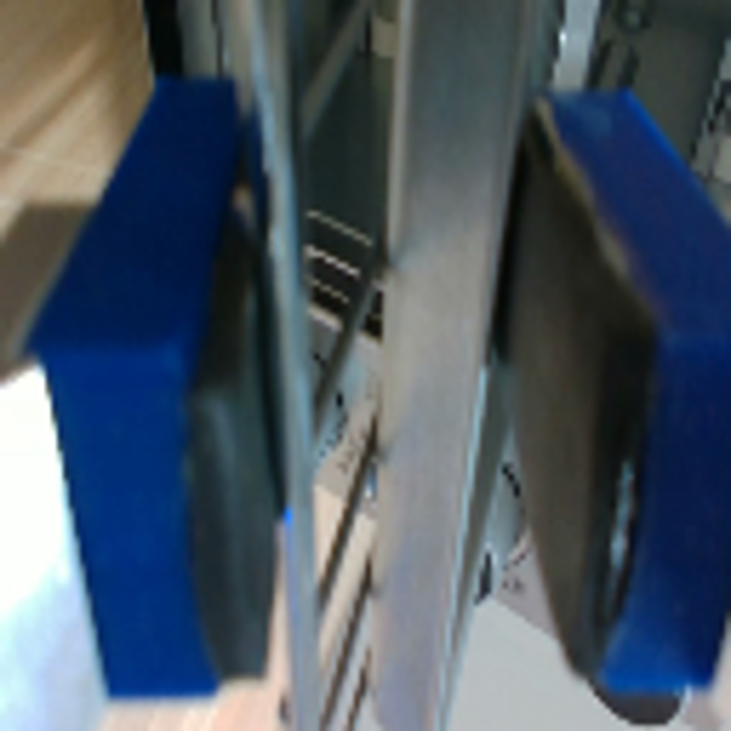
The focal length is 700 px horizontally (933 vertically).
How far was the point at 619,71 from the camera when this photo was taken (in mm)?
307

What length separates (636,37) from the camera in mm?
317

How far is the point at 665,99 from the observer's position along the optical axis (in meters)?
0.295

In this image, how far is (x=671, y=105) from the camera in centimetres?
29.3

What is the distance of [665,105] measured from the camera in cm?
29.4
